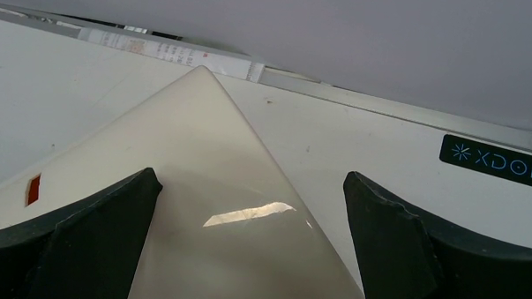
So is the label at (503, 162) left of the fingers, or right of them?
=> Right
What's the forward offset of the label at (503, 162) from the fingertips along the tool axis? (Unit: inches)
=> 5.3 inches
